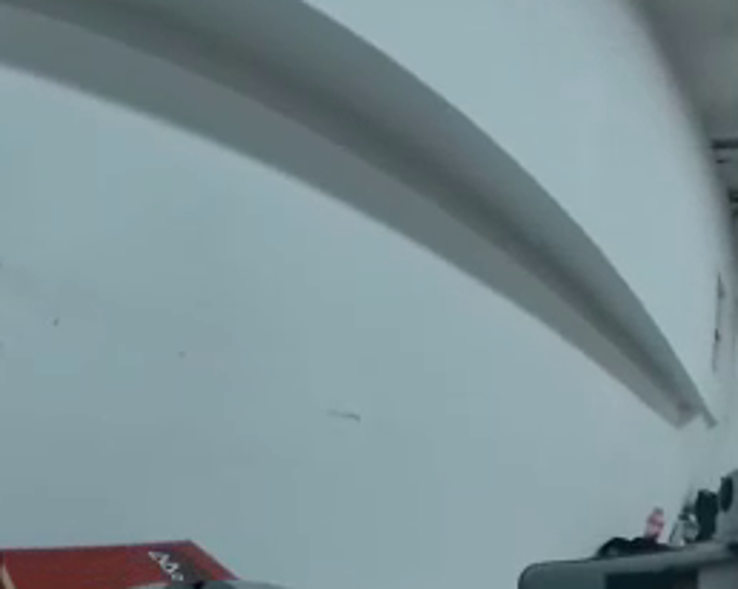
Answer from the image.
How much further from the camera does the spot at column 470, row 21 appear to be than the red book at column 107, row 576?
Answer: The depth of the spot at column 470, row 21 exceeds that of the red book at column 107, row 576 by 0.446 m.
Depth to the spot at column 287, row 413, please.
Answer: The z-distance from the camera to the spot at column 287, row 413 is 0.635 m.
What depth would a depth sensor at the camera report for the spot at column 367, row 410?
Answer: The spot at column 367, row 410 has a depth from the camera of 0.747 m.
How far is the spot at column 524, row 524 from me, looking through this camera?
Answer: The distance between the lens and the spot at column 524, row 524 is 1.175 m.
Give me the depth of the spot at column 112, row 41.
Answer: The spot at column 112, row 41 lies at roughly 0.476 m from the camera.
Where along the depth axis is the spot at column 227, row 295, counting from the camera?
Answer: The depth of the spot at column 227, row 295 is 0.574 m.
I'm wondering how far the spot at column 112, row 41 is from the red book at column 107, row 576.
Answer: distance from the red book at column 107, row 576 to the spot at column 112, row 41 is roughly 0.657 m
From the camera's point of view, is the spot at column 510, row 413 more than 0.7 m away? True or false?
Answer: True
